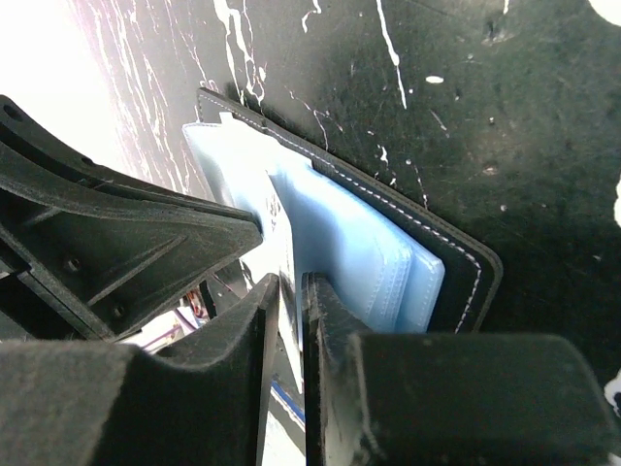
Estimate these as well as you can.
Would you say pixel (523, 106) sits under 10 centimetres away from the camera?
yes

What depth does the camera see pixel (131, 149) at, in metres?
0.476

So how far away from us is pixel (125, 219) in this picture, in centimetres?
15.1

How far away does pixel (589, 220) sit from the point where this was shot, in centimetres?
6.7

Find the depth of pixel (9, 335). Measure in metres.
0.142

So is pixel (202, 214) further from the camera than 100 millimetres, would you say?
yes

